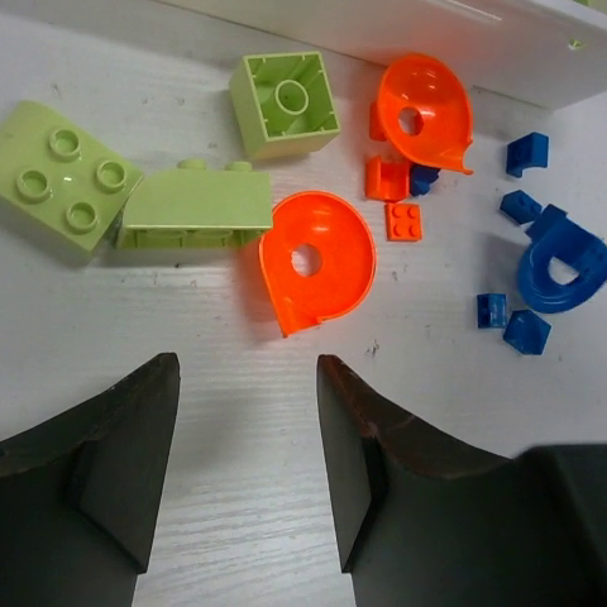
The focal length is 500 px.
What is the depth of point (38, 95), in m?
0.17
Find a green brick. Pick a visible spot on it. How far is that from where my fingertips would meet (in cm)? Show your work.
Where the fingertips would meet: pixel (254, 364), depth ≈ 14.9 cm
Green brick: pixel (41, 163), depth ≈ 14.7 cm
Ahead = object depth − fingertip depth = 14.7 − 14.9 = -0.2 cm
Right of the fingertips ≈ -6.4 cm
Down from the fingertips ≈ -6.0 cm
Total distance = √(ahead² + right² + down²) = √((-0.2)² + (-6.4)² + (-6.0)²) = 8.8 cm
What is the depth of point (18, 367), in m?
0.16
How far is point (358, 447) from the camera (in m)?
0.09
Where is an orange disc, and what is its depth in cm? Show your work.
Position in the image: (319, 220)
Opposite edges: (296, 193), (337, 316)
Apparent size = √((337 − 296)² + (316 − 193)²) = 130 px
True size ≈ 4.7 cm
Depth = focal length × true size ÷ apparent size = 500 × 4.7 ÷ 130 = 18.1 cm
